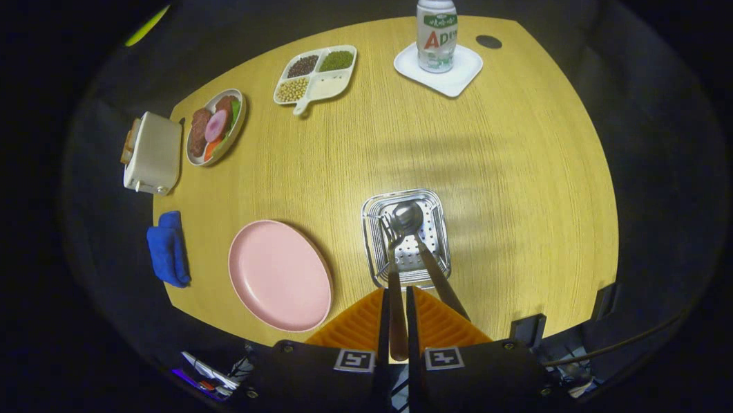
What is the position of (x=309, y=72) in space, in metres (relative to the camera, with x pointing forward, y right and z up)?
(0.371, -0.125, 0.303)

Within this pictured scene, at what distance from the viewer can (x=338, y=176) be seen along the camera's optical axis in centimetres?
33.2

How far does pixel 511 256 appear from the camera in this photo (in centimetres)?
25.0

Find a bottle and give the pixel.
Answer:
(437, 27)

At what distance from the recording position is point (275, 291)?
33.1 centimetres

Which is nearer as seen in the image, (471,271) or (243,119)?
(471,271)

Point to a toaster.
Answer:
(153,153)

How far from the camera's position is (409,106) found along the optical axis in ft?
1.037

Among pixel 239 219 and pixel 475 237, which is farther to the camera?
pixel 239 219

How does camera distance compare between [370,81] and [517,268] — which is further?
[370,81]

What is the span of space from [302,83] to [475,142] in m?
0.340

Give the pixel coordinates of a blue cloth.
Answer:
[168,249]

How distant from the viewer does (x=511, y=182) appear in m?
0.261

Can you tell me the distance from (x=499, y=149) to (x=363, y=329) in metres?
0.304

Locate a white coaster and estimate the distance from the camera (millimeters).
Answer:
(465, 69), 292 millimeters

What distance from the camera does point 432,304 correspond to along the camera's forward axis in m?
0.115

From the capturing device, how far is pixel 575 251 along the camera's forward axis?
0.217m

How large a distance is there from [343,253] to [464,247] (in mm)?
166

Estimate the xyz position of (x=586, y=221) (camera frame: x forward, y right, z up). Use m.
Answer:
(0.215, 0.320, -0.029)

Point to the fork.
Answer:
(394, 249)

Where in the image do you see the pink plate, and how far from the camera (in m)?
(279,275), 0.332 m

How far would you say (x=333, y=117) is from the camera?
0.352 m

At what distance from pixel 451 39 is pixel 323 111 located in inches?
9.93
